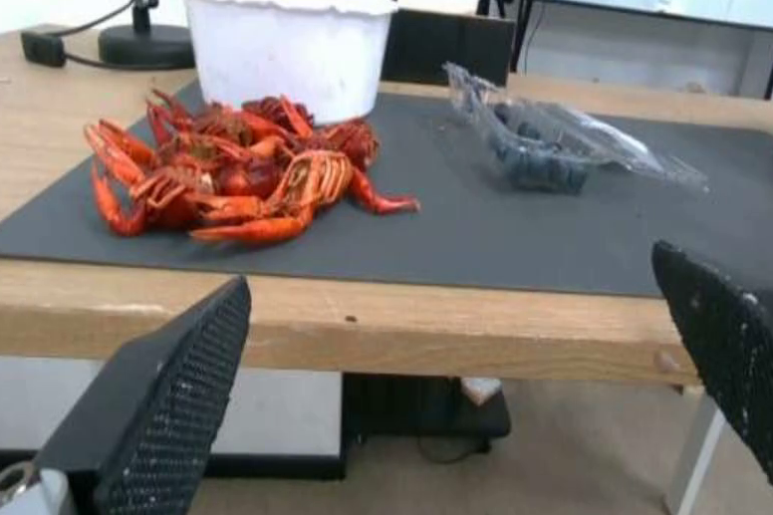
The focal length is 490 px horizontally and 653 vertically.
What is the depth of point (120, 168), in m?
0.308
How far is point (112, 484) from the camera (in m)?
0.065
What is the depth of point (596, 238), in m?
0.344
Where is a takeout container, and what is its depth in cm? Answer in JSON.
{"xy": [314, 50], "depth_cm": 44.9}
